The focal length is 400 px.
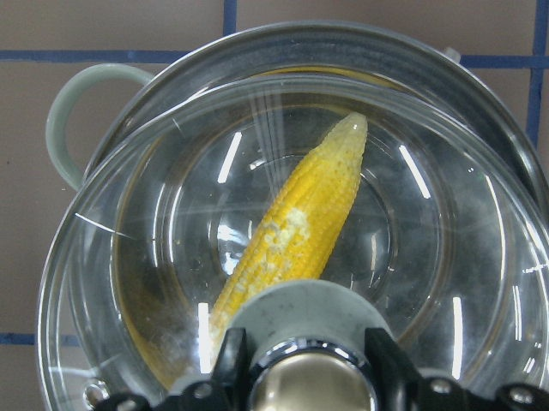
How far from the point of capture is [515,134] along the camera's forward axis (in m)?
0.187

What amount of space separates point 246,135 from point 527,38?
23.8 centimetres

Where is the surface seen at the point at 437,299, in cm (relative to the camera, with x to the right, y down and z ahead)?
(10.5, 6.4, 26.2)

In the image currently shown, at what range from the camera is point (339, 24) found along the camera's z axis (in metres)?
0.180

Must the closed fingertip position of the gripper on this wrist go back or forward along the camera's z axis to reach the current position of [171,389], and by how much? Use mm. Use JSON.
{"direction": "forward", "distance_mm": 65}

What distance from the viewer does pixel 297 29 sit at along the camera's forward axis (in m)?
0.181

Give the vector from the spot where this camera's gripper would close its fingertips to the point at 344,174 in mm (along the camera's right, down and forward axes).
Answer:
(27, -77, 71)

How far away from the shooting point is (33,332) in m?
0.342

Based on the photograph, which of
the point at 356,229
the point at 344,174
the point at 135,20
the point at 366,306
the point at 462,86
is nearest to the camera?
the point at 366,306

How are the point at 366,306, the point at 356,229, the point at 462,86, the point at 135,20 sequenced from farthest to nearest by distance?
the point at 135,20
the point at 356,229
the point at 462,86
the point at 366,306

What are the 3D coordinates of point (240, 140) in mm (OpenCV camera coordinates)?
(-24, -38, 241)

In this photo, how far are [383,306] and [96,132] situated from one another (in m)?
0.261

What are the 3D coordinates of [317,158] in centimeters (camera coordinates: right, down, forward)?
(2.2, -2.6, 23.3)

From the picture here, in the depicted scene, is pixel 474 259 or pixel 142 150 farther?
pixel 474 259

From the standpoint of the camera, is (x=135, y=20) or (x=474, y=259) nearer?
(x=474, y=259)

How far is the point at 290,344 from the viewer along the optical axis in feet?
0.430

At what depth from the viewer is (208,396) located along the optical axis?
109 millimetres

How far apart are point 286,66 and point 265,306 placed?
110 millimetres

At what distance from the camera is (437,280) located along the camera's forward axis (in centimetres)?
26.1

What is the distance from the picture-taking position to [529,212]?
7.48 inches

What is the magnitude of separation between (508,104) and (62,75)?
1.168ft

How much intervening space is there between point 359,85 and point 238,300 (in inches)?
5.46

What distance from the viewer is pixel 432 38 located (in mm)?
307

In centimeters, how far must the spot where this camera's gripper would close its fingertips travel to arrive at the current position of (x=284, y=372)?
3.5

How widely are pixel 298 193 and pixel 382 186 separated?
0.216 feet

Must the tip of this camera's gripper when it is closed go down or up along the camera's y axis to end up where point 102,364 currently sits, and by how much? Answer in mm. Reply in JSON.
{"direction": "down", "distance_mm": 24}

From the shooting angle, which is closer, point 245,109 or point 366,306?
point 366,306
